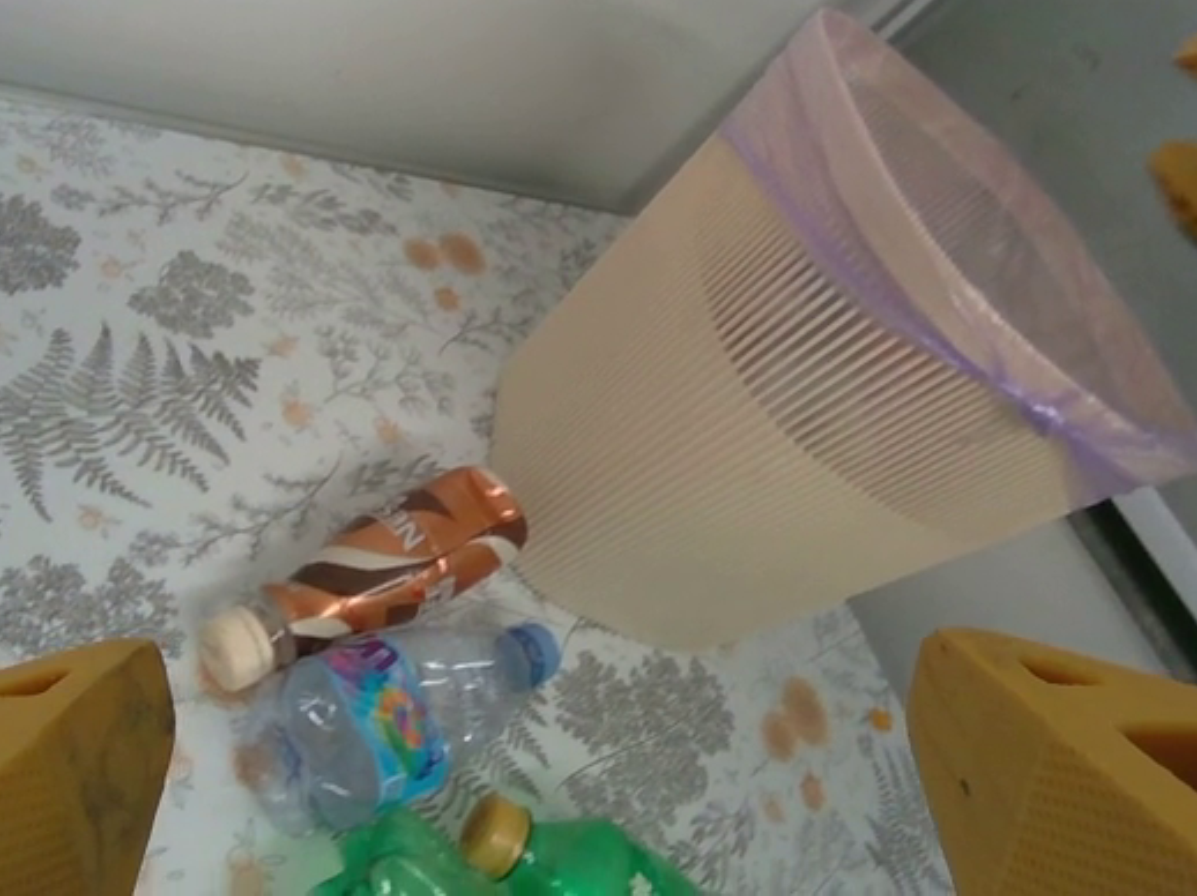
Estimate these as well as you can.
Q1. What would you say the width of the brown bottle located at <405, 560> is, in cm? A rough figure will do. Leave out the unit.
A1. 5

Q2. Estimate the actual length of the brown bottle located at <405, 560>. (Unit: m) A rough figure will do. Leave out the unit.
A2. 0.17

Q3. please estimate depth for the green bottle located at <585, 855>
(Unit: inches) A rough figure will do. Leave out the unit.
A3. 15

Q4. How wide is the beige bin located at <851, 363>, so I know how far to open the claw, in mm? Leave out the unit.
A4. 236

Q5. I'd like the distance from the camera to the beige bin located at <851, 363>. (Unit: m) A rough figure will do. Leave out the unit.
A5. 0.37

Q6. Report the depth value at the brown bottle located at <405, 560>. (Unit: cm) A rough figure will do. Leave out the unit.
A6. 42

